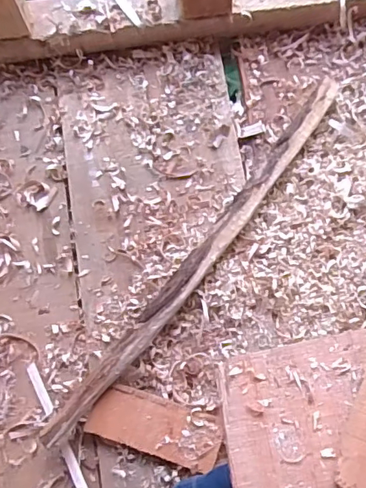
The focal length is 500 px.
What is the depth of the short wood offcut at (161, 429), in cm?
44.0
